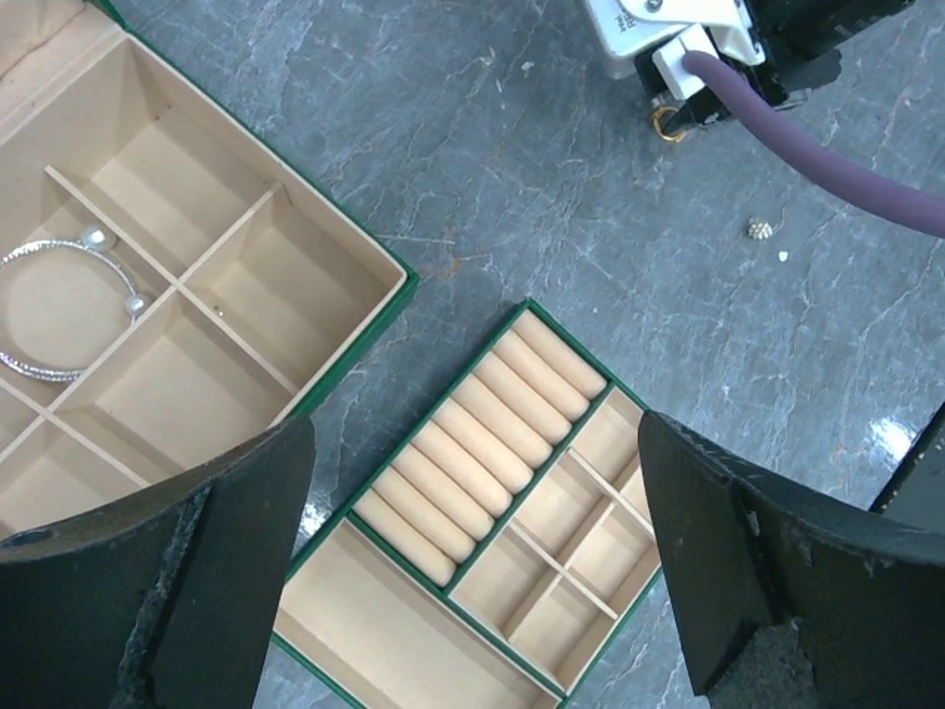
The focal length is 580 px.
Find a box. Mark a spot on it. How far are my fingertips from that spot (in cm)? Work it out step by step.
Where the fingertips would meet: pixel (474, 428), depth: about 14.9 cm
Box: pixel (474, 579), depth: about 31.1 cm
Forward = object depth - fingertip depth = 31.1 - 14.9 = 16.2 cm
Right of the fingertips: about -0.2 cm
Down from the fingertips: about 10.2 cm
Total distance = sqrt(forward^2 + right^2 + down^2) = sqrt(16.2^2 + (-0.2)^2 + 10.2^2) = 19.1 cm
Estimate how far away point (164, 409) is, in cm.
29.4
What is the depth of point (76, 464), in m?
0.28
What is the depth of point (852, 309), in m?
0.38
